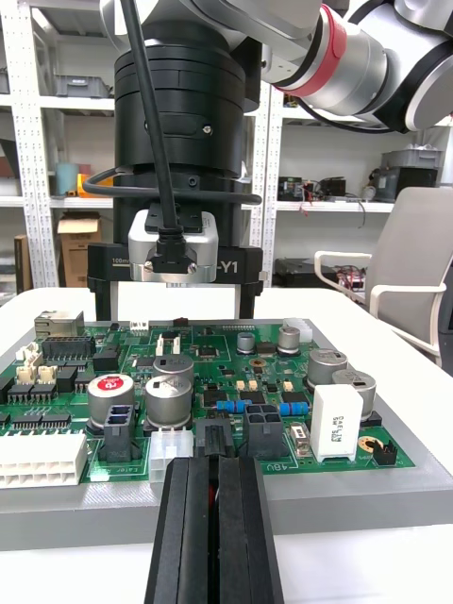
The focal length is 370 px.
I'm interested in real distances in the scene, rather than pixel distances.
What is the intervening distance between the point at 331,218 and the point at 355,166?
0.449m

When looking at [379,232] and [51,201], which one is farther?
[379,232]

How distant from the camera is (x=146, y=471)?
0.130 m

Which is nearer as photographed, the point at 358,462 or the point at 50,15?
the point at 358,462

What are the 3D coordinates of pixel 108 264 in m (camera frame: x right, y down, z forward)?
(-0.071, -0.022, 0.229)

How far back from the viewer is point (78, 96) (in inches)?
85.39

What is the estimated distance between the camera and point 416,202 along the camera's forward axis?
1.383m

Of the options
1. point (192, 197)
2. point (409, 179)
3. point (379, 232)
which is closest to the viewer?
point (192, 197)

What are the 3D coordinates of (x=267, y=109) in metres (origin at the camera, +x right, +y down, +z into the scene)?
(0.285, -1.236, 2.371)

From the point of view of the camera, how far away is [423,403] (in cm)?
44.1

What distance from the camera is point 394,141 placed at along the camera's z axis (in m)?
2.944

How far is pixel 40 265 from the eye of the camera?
2.437 m

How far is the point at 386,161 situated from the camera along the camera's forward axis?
9.256 feet

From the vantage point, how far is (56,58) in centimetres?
255.1

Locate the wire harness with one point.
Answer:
(213, 493)

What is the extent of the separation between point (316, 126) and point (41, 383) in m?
3.127

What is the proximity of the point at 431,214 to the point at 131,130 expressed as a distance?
1322mm

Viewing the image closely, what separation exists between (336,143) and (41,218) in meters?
2.250
